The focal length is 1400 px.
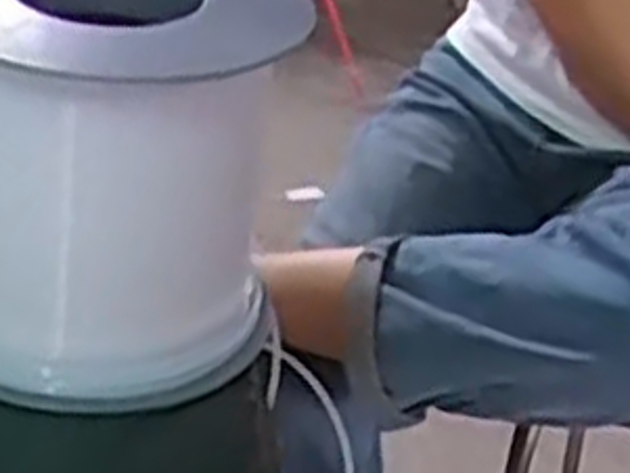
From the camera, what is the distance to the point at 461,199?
1.23 meters

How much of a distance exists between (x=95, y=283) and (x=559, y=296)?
0.40 m

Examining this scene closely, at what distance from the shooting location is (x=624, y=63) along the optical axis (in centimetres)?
121.8

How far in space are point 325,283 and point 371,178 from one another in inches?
10.03

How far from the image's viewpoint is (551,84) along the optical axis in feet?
4.11

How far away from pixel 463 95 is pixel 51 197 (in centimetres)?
84.0

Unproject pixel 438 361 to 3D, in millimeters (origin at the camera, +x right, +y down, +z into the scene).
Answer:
(76, 77, 879)

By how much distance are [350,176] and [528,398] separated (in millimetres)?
398

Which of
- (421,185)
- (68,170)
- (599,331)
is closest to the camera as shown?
(68,170)

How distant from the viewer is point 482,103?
1288mm

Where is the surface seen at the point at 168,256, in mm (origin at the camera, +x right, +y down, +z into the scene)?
(-54, 7, 513)

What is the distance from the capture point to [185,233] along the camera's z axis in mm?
513

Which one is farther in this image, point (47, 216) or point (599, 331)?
point (599, 331)

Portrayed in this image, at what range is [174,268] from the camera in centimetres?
51.7

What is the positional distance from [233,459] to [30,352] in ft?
0.29

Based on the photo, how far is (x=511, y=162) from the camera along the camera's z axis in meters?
1.24

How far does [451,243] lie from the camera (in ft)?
3.14

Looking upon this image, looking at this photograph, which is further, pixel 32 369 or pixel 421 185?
pixel 421 185

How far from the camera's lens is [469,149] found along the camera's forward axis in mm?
1265

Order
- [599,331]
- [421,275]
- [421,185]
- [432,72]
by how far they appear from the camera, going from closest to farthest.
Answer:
[599,331]
[421,275]
[421,185]
[432,72]

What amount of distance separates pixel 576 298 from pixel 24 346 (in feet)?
1.31

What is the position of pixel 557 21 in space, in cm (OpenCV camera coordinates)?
(21.7, -19.2, 125.6)

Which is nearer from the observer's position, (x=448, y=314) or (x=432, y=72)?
(x=448, y=314)
